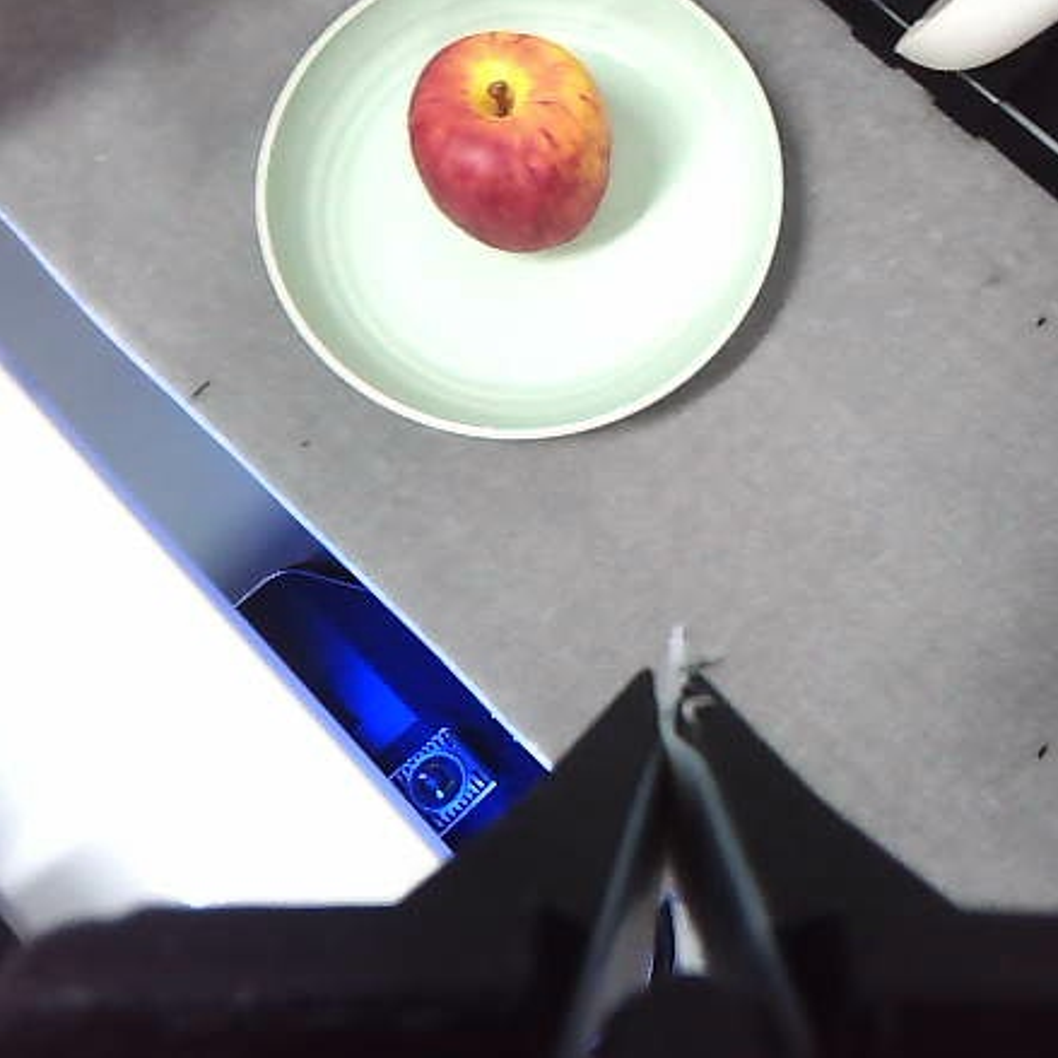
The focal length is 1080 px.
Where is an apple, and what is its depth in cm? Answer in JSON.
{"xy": [512, 143], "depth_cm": 36.6}
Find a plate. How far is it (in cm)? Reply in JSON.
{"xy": [654, 275], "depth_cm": 43.0}
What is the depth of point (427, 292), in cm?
42.7
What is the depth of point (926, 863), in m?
0.395
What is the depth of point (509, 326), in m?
0.426
